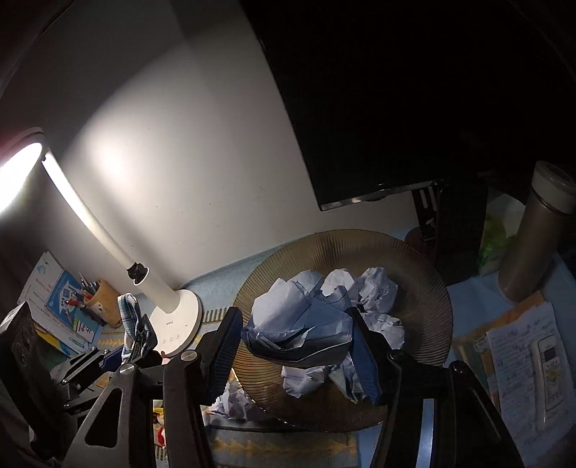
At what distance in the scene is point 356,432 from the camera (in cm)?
18.9

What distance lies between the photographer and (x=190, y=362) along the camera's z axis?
0.07 m

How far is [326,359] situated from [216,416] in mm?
264

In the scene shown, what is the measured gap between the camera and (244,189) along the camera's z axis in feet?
1.06

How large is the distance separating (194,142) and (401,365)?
0.33 meters

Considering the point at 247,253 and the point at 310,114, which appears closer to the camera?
the point at 310,114

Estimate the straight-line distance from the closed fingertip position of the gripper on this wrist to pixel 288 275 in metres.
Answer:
0.21

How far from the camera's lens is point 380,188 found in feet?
0.67

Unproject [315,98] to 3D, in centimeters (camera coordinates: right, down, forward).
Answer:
(2.0, -12.7, 14.6)

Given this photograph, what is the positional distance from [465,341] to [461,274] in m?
0.11

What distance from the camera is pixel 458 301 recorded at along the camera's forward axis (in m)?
0.25

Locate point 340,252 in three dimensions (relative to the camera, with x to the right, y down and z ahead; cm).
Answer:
(7.7, -0.5, 33.9)

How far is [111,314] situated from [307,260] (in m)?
0.54

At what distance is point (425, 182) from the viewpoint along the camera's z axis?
192mm

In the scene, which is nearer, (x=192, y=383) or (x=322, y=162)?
(x=192, y=383)

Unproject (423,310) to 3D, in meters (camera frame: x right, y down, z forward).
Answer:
(0.167, 0.069, 0.238)

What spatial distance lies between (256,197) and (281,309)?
0.834 feet

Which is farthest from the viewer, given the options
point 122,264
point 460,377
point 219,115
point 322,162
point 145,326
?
point 122,264

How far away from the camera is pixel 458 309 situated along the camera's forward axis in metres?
0.24

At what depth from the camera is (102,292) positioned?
1.371 ft

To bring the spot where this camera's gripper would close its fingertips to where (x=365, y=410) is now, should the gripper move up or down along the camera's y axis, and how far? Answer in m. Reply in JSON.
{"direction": "down", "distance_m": 0.118}

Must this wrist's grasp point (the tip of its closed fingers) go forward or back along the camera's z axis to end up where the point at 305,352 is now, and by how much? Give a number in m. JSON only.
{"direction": "back", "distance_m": 0.027}

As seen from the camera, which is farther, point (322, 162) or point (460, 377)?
point (322, 162)

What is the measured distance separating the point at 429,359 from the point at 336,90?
0.881ft

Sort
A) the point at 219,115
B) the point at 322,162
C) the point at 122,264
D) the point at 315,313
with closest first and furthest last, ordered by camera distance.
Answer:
the point at 315,313 → the point at 322,162 → the point at 219,115 → the point at 122,264

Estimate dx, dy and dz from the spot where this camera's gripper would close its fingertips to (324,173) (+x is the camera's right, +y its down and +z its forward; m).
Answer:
(0.030, -0.113, 0.068)

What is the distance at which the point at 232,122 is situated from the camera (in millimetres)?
250
